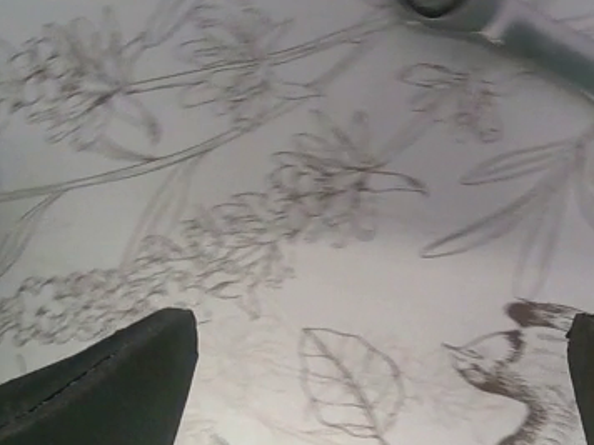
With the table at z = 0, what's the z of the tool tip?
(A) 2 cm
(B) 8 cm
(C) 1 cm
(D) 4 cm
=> B
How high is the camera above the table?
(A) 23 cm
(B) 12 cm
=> A
